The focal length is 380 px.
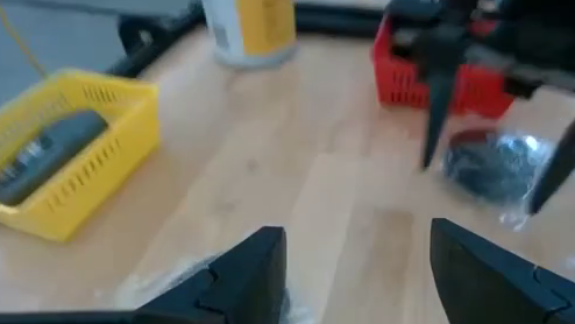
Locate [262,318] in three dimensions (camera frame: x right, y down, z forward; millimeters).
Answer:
(-5, 33, 79)

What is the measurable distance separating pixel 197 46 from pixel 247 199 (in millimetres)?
302

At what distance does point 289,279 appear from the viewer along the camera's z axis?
0.851ft

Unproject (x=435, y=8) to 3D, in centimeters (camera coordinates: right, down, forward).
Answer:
(8.9, -9.2, 21.9)

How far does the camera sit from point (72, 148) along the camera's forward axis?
0.327 m

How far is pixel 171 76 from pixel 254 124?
15.4cm

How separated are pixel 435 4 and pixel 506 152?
16.2cm

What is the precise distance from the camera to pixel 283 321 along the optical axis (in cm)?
23.7

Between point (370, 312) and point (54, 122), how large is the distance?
1.008 feet

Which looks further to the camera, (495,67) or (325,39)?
(325,39)

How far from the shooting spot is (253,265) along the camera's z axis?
0.252 feet

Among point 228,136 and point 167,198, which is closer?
point 167,198

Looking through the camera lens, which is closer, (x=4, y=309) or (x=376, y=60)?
(x=4, y=309)

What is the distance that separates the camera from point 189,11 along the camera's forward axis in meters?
0.566

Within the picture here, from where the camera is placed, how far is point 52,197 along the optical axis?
275mm

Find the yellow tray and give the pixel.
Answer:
[56,168]

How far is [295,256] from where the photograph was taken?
0.271m

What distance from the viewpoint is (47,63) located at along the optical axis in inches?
92.81
